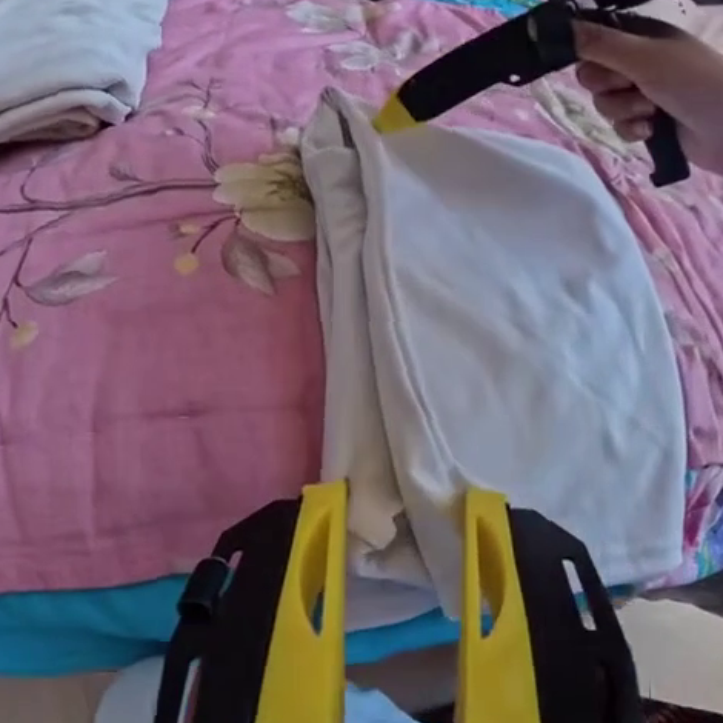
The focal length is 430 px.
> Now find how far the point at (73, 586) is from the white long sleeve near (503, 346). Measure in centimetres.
~23.6 centimetres
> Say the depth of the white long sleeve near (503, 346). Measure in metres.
~0.208 metres
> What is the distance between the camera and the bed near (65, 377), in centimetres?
~18.8 centimetres
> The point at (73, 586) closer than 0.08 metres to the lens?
No
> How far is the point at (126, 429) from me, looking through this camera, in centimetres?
~18.2 centimetres
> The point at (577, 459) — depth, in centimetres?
~19.0 centimetres
